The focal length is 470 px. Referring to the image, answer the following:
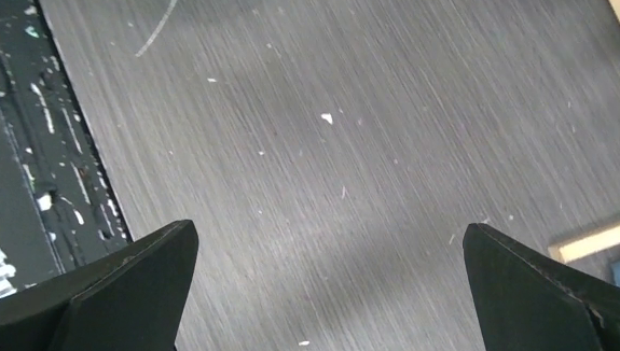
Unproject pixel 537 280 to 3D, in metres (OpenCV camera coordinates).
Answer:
(0.047, 0.022, 0.093)

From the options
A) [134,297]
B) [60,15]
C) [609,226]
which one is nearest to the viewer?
[134,297]

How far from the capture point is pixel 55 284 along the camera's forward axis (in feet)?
0.316

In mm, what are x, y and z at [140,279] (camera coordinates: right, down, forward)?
(-40, 25, 112)

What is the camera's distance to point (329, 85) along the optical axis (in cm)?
39.9

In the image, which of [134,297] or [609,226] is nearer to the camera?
[134,297]

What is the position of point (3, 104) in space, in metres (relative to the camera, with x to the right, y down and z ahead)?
(-0.270, -0.062, 0.424)

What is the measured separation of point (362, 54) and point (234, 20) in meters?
0.118

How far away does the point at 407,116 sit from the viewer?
15.31 inches

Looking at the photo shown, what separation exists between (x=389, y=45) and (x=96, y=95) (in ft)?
0.853

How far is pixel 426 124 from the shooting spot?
1.266ft

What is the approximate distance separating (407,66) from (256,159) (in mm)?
151

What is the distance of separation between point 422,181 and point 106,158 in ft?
0.883

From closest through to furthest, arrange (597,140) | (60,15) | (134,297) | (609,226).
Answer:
(134,297)
(609,226)
(597,140)
(60,15)

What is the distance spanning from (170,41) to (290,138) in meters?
0.140

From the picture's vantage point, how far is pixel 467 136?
0.381 metres

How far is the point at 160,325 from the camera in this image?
0.124 m

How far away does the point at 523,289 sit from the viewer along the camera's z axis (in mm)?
101

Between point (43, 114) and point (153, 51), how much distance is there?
111mm

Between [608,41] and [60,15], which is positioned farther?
[60,15]

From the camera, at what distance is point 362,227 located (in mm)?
379

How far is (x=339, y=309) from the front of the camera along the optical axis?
37.2 centimetres

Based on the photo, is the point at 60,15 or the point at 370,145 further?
the point at 60,15
